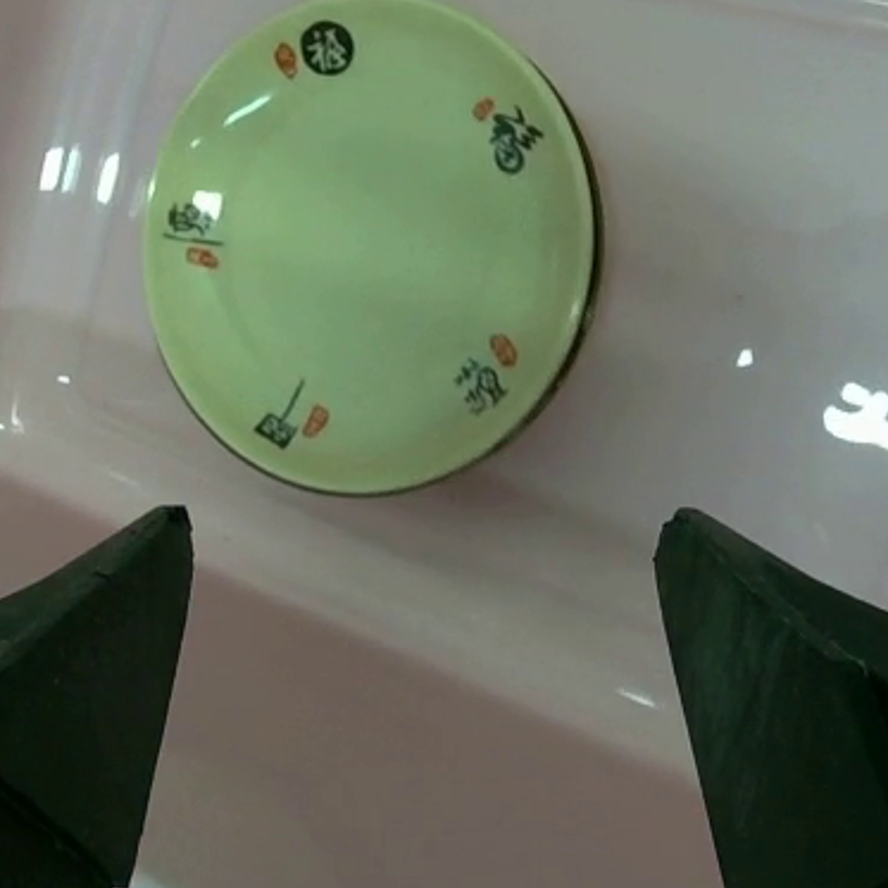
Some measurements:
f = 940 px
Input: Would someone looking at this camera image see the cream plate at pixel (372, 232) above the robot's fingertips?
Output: Yes.
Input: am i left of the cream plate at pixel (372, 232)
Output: No.
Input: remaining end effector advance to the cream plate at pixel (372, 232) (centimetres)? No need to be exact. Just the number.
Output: 15
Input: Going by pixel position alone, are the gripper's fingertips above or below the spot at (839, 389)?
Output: Below.
